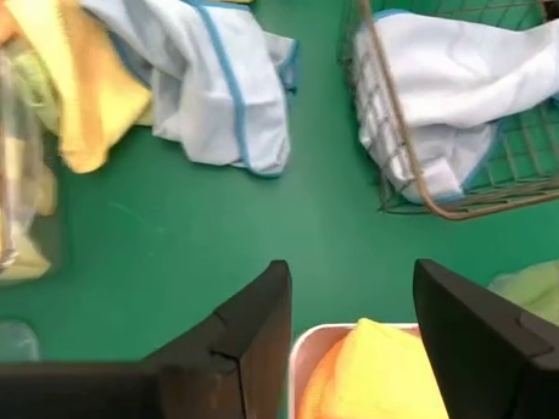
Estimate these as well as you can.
**If the camera pans steadily, which direction, right or left, keeps the orange towel seen at (x=369, y=380) in view the longest?**
right

**If the wrist turned the camera away from the orange towel seen at (x=369, y=380), would it be turning left or right?**
left

